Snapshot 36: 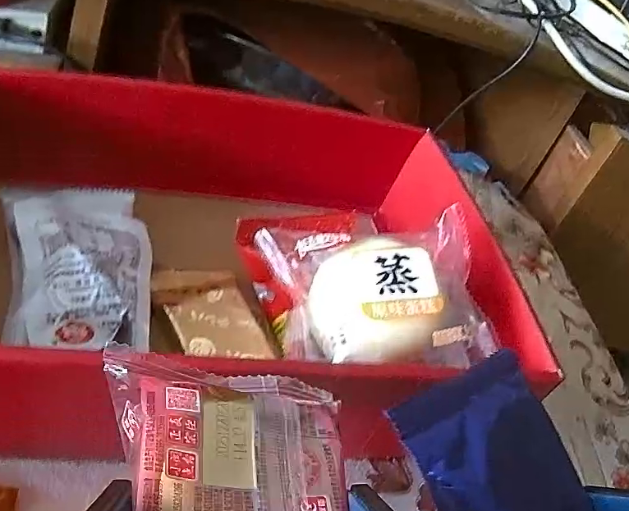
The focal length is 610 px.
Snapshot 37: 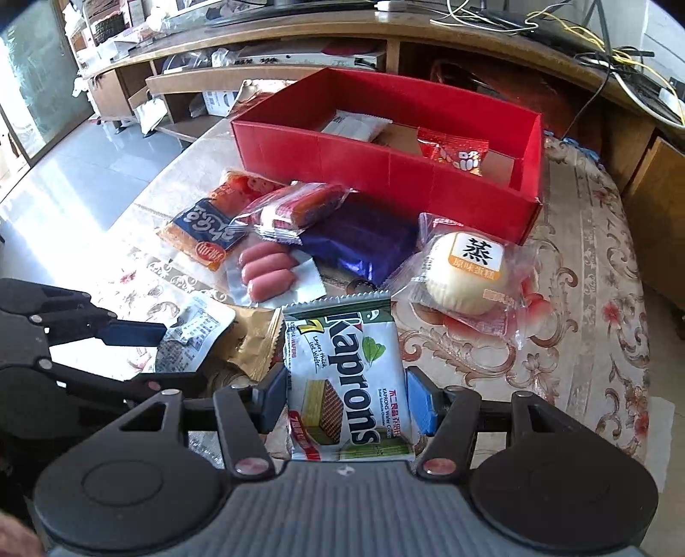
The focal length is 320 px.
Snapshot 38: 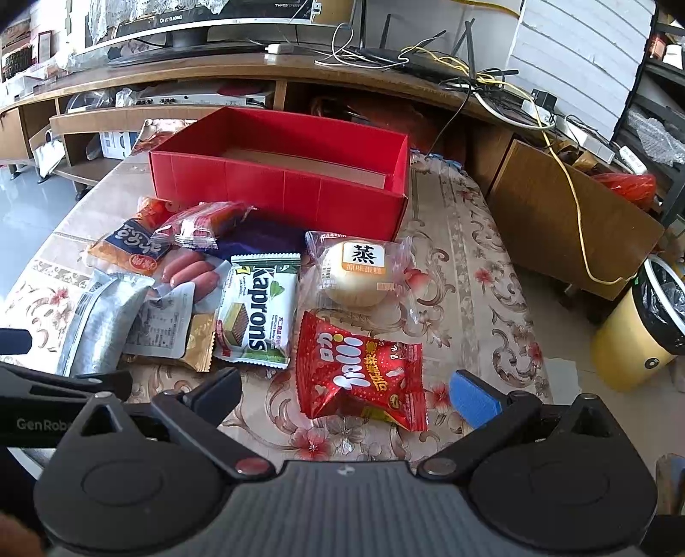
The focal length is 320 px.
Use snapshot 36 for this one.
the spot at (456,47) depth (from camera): 27.2 in
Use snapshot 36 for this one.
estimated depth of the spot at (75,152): 12.3 in
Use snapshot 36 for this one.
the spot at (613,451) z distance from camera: 13.1 in
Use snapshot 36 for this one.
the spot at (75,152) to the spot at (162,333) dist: 4.7 in
